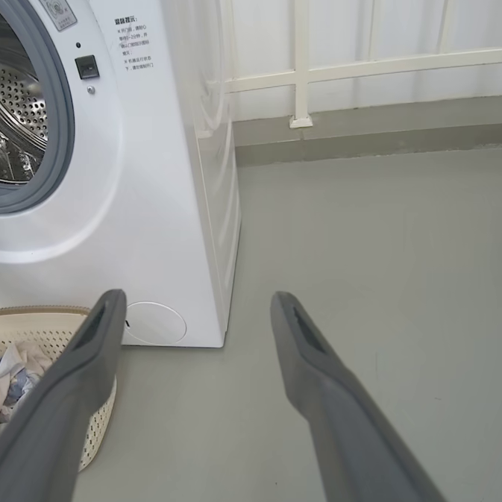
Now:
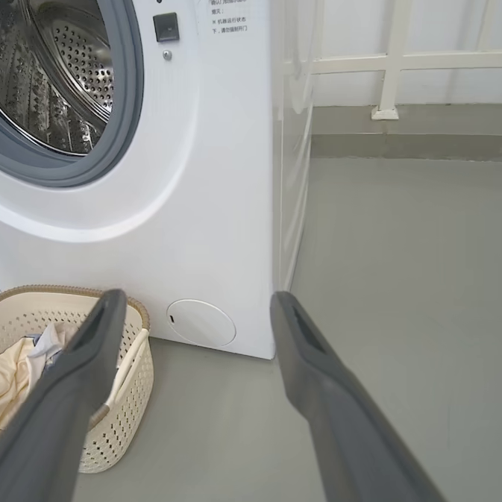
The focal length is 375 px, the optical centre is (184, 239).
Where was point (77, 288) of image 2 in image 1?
[35, 306]
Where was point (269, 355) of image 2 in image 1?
[219, 343]
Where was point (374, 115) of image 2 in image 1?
[291, 124]
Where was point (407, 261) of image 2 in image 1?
[330, 247]
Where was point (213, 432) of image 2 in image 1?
[175, 419]
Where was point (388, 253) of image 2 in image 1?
[313, 243]
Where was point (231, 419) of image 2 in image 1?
[190, 405]
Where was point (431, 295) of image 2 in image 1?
[351, 272]
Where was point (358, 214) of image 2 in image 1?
[286, 212]
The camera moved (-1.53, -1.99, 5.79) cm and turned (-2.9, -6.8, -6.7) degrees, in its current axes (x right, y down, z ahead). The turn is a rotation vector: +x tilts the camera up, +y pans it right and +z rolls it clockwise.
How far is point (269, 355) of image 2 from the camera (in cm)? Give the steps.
Match in image 1: (219, 343)
Lens distortion: small
With the camera's turn undone = (219, 343) rotated by (2.9, 6.8, 6.7) degrees = (252, 330)
Parallax in y = 330 − 355 = -25 px
Pixels from centre = 330 − 239 = 91 px
Depth = (focal length × move down − pixels from centre × move ahead) ÷ parallax = (375 × (-1.99) − 91 × 5.79) ÷ (-25) = (-746.25 − 526.89) ÷ (-25) = -1273.14 ÷ (-25) = 50.9 cm
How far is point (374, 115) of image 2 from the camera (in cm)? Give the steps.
Match in image 1: (291, 124)
Lens distortion: small
With the camera's turn undone = (291, 124) rotated by (2.9, 6.8, 6.7) degrees = (358, 114)
Parallax in x = 358 − 374 = -16 px
Pixels from centre = 358 − 184 = 174 px
Depth = (focal length × move right − pixels from centre × move ahead) ÷ parallax = (375 × (-1.53) − 174 × 5.79) ÷ (-16) = (-573.75 − 1007.46) ÷ (-16) = -1581.21 ÷ (-16) = 98.8 cm
